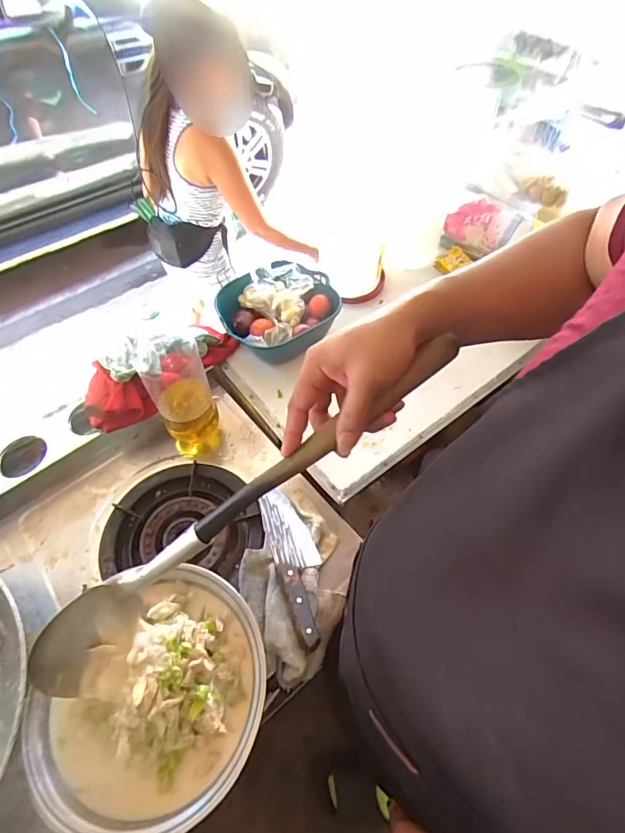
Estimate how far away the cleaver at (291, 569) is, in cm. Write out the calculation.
Edges: (266, 494), (318, 644)
Actual size ≈ 23.9 cm
Size in the image = sqrt((318 - 266)^2 + (644 - 494)^2) = 159 px
Focal length ≈ 450 px
Distance = focal length * actual size / size in the image = 450 * 23.9 / 159 = 67.6 cm
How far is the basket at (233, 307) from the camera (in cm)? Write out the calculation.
Edges: (228, 334), (326, 274)
Actual size ≈ 22.0 cm
Size in the image = sqrt((326 - 228)^2 + (334 - 274)^2) = 115 px
Distance = focal length * actual size / size in the image = 450 * 22.0 / 115 = 86.1 cm
